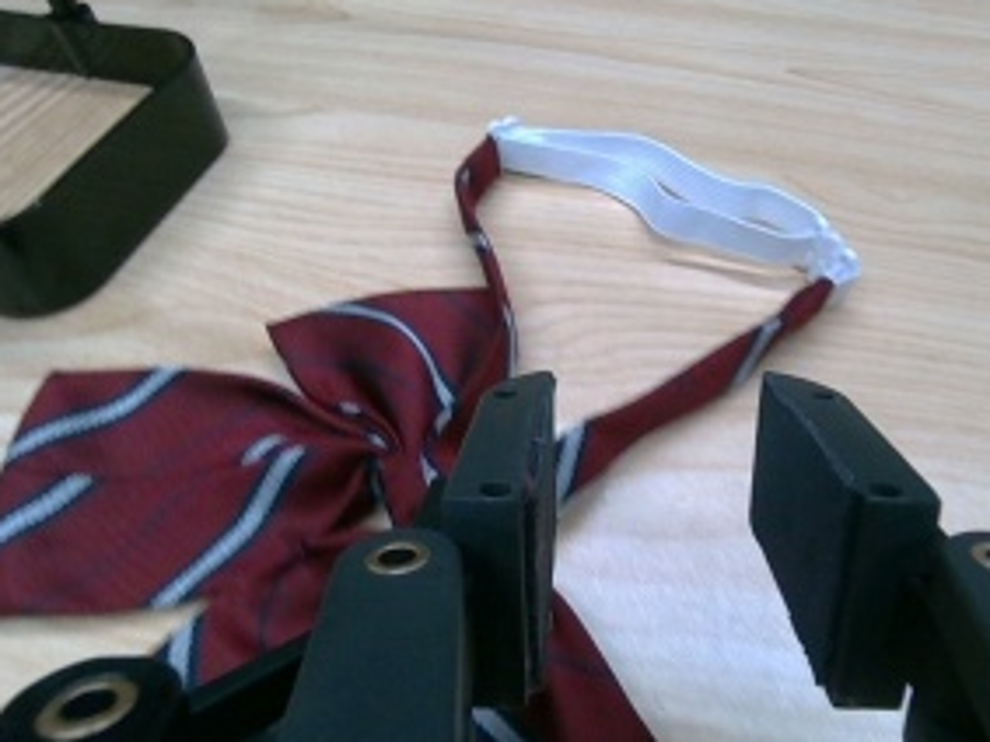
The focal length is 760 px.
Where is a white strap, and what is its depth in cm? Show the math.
Pixel: (739, 218)
Endpoints: (493, 123), (857, 266)
Size in the image = √((857 - 493)² + (266 - 123)²) = 391 px
Actual size ≈ 11.3 cm
Distance from the camera = focal length · actual size / size in the image = 760 · 11.3 / 391 = 22.0 cm
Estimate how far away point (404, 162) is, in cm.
23.9
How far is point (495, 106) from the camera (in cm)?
25.7
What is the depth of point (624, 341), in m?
0.194
